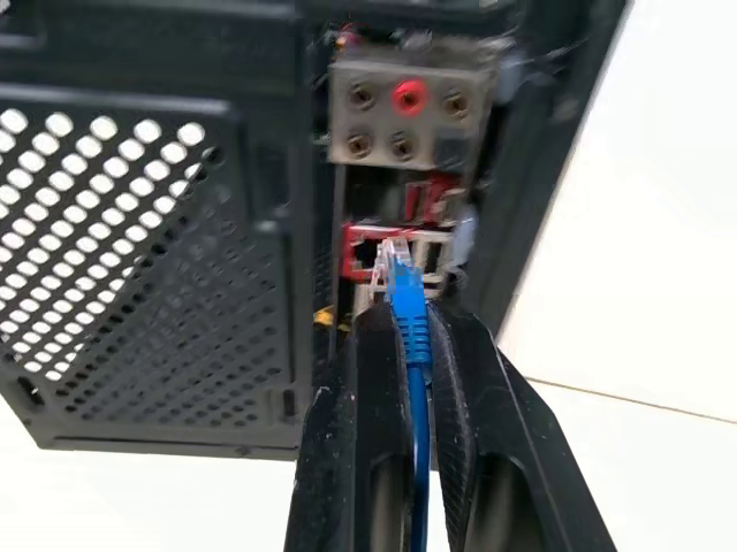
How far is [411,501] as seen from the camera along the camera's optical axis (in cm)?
6.2

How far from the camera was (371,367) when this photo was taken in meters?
0.069

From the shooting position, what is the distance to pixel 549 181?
124mm

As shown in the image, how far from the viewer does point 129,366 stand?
168 millimetres

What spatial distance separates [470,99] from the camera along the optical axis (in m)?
0.111

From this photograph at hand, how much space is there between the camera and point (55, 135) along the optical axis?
111 millimetres

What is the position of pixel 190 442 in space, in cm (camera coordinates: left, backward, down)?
(7.7, -20.2, 7.4)

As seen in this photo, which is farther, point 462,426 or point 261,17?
point 261,17

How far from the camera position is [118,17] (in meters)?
0.096

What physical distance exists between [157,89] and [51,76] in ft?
0.077

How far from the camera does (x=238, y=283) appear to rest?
14.4 centimetres

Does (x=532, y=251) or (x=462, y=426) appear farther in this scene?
(x=532, y=251)

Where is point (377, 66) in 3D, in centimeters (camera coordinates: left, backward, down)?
(-0.3, -10.5, -4.9)

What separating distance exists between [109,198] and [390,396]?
101mm

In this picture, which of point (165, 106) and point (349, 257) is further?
point (349, 257)

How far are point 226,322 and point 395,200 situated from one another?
0.072 m

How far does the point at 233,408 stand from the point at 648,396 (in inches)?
9.09

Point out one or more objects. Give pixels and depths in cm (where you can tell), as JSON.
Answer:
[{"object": "blue ethernet cable", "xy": [411, 334]}, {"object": "red-framed port", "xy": [369, 258], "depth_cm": 14.2}]
